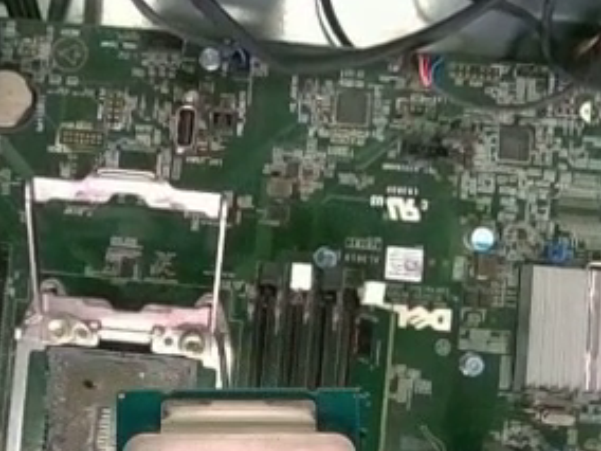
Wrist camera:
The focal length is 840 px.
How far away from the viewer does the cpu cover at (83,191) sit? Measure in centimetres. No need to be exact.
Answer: Roughly 29 cm from the viewpoint.
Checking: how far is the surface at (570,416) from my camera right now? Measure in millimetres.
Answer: Roughly 307 mm from the viewpoint.
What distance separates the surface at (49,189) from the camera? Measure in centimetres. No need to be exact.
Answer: That's 29 cm.
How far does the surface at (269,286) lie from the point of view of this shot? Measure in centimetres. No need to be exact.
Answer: Maybe 29 cm.
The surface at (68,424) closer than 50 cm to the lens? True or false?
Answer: true
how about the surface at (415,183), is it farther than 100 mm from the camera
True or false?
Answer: true
